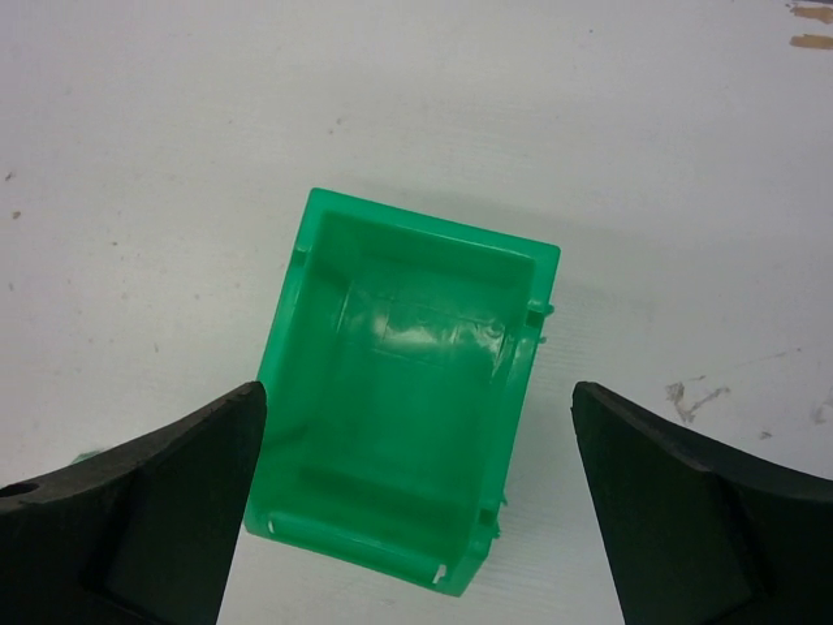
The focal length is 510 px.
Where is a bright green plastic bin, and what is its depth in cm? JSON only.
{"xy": [406, 332], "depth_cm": 30.9}
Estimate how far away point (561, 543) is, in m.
0.290
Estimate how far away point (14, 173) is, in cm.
33.8
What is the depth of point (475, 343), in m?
0.305
